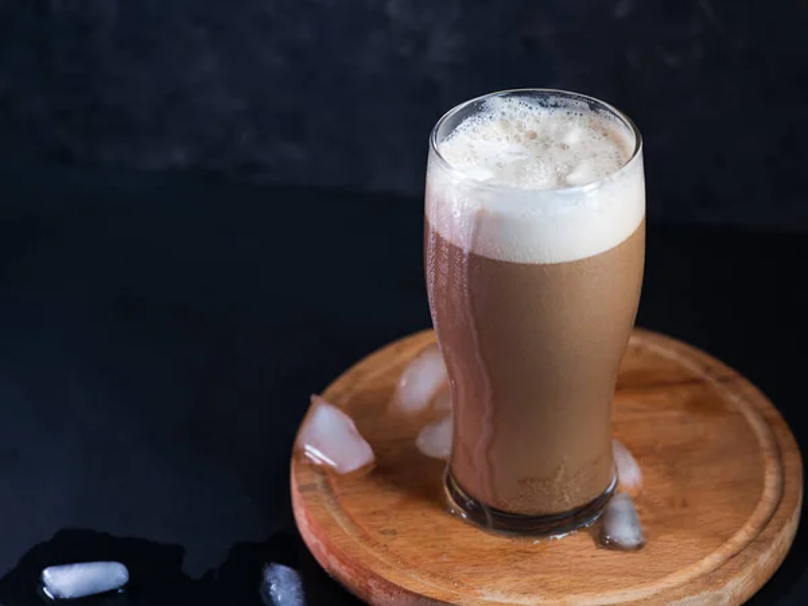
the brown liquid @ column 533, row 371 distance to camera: 0.76 m
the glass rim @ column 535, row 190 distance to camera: 0.73 m
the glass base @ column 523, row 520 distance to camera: 0.80 m
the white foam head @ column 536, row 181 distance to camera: 0.74 m
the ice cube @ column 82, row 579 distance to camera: 0.79 m
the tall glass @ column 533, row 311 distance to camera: 0.74 m
